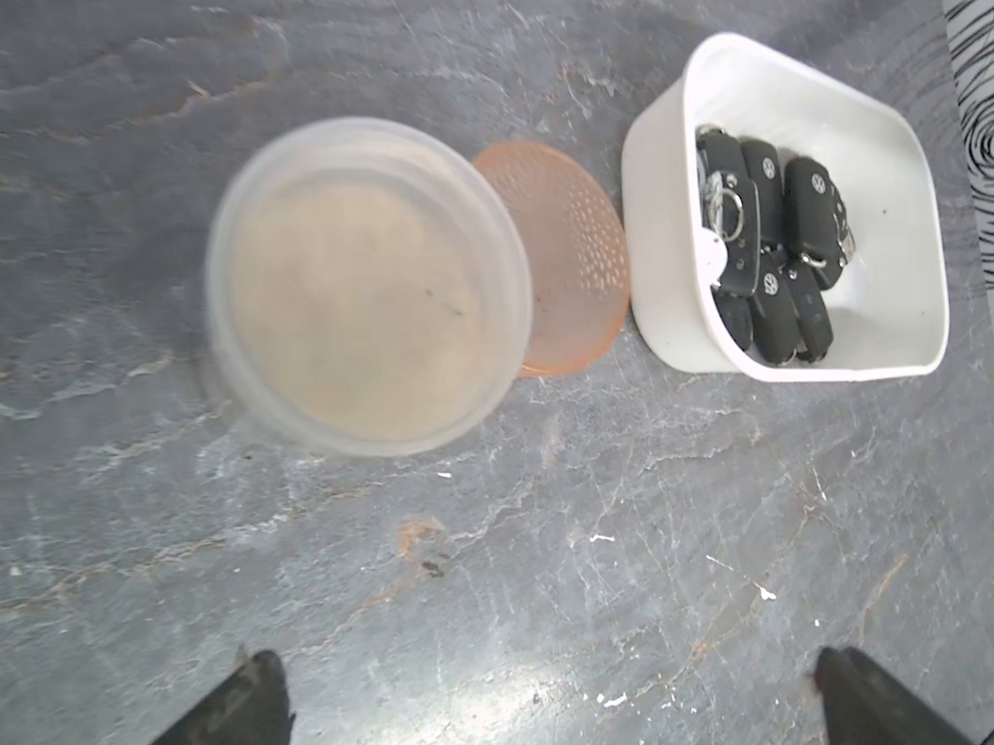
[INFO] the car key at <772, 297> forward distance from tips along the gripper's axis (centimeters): 26.8
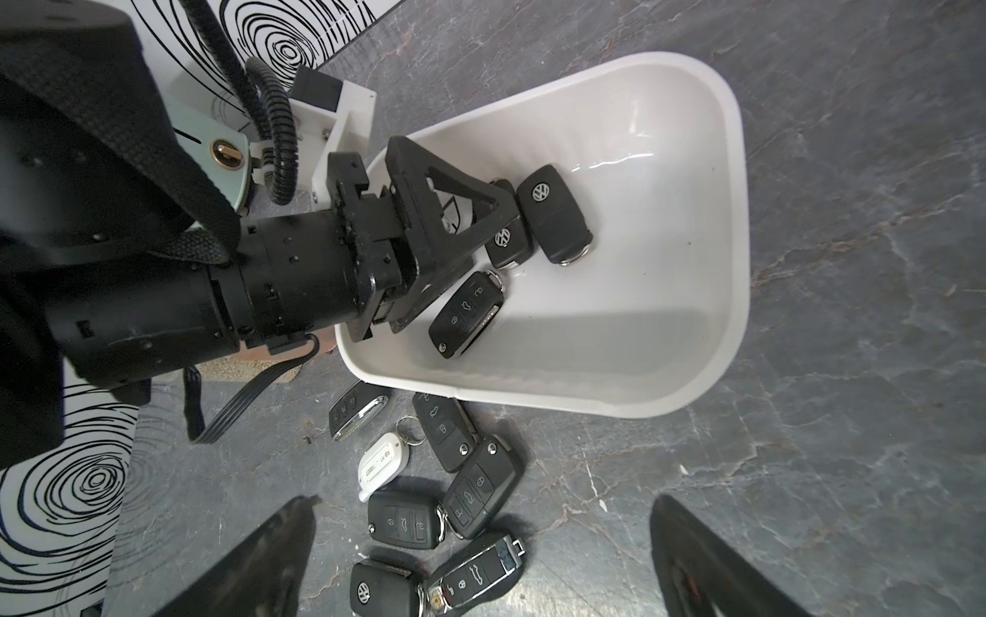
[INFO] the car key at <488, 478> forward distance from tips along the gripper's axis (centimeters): 9.1
